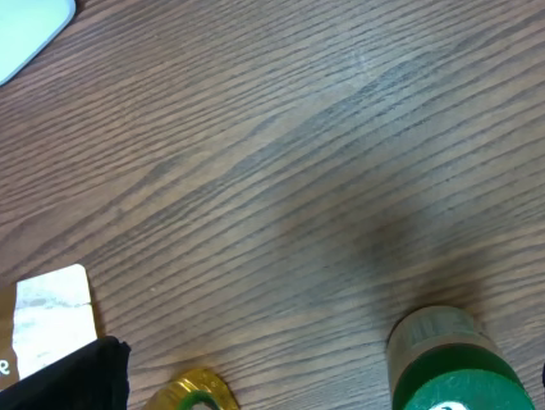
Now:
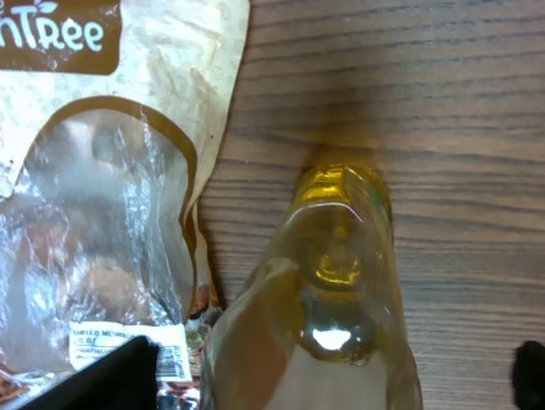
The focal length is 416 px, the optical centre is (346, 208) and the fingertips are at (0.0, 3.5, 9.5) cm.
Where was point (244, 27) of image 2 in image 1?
[92, 320]
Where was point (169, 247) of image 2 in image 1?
out of view
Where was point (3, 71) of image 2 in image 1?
out of view
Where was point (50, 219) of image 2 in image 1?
out of view
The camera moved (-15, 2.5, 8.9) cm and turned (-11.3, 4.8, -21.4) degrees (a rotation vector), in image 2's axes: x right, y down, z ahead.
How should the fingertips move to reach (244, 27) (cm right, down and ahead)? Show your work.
Match in image 1: (92, 320)
Lens distortion: small
Without the rotation = (92, 320) rotated by (11.3, -4.8, 21.4) degrees = (36, 131)
Disparity in x = 36 - 244 = -208 px
Pixels from centre = 36 - 346 = -310 px
Depth = (focal length * move right - pixels from centre * move ahead) / disparity = (416 * (-15) - (-310) * 8.9) / (-208) = (-6240 - (-2759)) / (-208) = -3481 / (-208) = 16.7 cm
Right of the camera = (x - centre x) * depth / focal length = (244 - 346) * 16.7 / 416 = -4.1 cm
Down from the camera = (y - centre y) * depth / focal length = (27 - 208) * 16.7 / 416 = -7.3 cm
Offset = (right, down, depth) - fingertips = (-4.1, -7.3, 16.7) - (0.0, 3.5, 9.5) = (-4.1, -10.8, 7.2) cm
Between the fingers? no
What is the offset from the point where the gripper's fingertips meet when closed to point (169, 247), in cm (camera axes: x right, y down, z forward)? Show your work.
Match in image 1: out of view, so can't triangulate
Estimated depth ≈ 17.4 cm
Right of the camera = (x - centre x) * depth / focal length = (169 - 346) * 17.4 / 416 = -7.4 cm
Down from the camera = (y - centre y) * depth / focal length = (247 - 208) * 17.4 / 416 = 1.6 cm
Offset = (right, down, depth) - fingertips = (-7.4, 1.6, 17.4) - (0.0, 3.5, 9.5) = (-7.4, -1.9, 7.9) cm
Between the fingers? no
